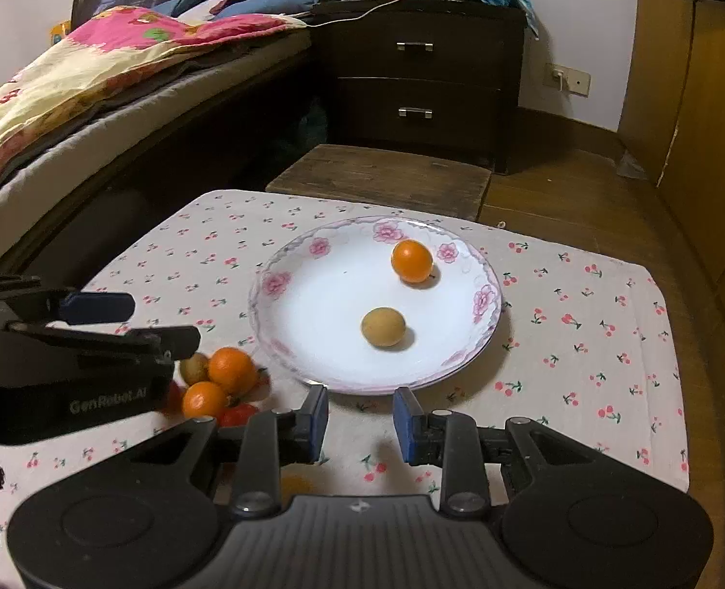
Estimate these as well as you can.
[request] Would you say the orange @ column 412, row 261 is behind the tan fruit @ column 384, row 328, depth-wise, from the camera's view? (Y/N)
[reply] Y.
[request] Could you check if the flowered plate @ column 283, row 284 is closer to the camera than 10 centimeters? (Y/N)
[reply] N.
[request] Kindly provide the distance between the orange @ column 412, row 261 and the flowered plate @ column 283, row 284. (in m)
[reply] 0.106 meters.
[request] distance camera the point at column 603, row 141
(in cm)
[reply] 106.6 centimeters.
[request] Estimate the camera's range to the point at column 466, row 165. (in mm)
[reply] 479 millimeters.
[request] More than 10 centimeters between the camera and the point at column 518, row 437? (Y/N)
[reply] N.
